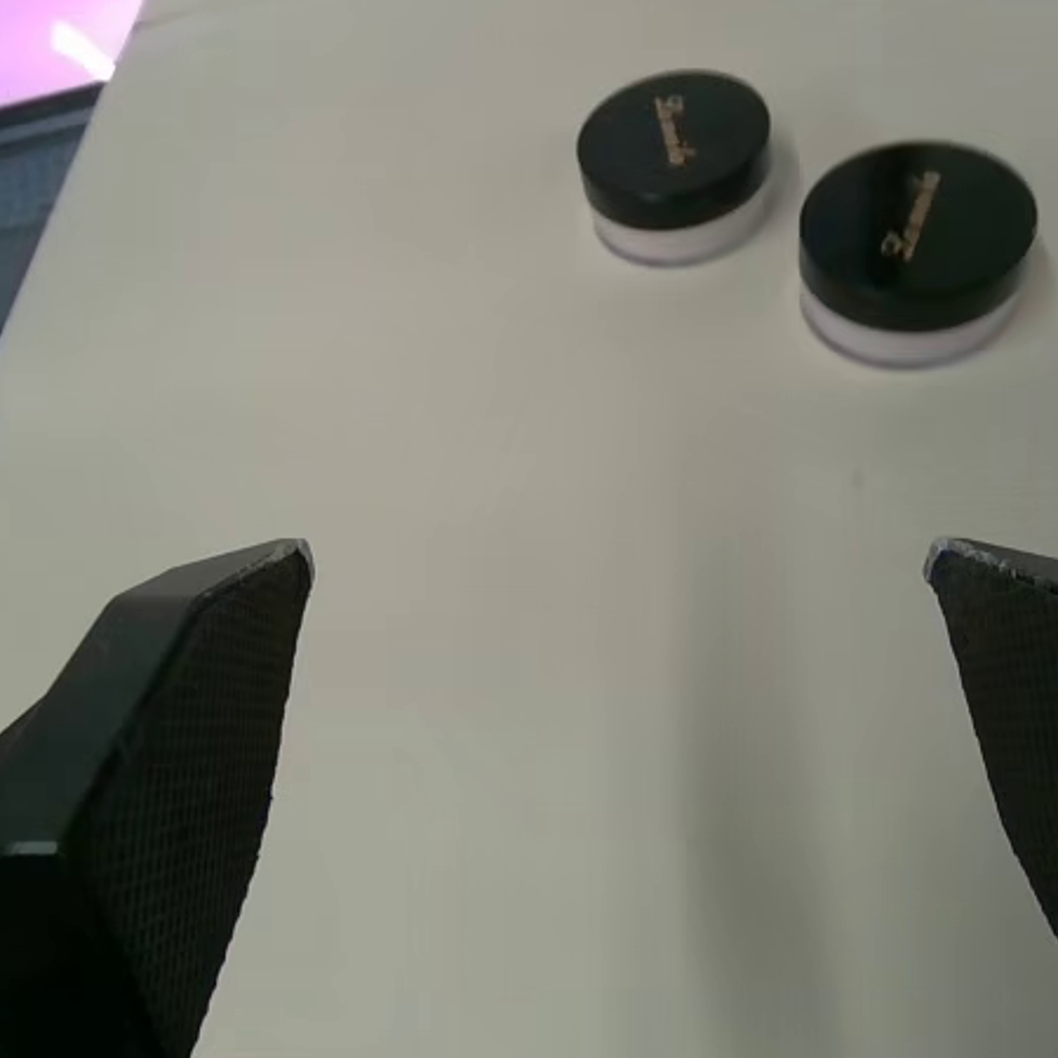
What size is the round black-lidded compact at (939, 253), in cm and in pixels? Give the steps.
True span ≈ 5.2 cm
Edges: (800, 253), (1028, 253)
Apparent span = 1028 - 800 = 228 px
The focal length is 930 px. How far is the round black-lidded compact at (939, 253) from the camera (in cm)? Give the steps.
Distance from the camera = focal length · true span / apparent span = 930 · 5.2 / 228 = 21.2 cm
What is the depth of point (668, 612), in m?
0.212
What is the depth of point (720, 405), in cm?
23.9
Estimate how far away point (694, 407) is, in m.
0.241
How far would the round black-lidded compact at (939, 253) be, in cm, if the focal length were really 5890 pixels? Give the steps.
Distance from the camera = focal length · true span / apparent span = 5890 · 5.2 / 228 = 134.3 cm
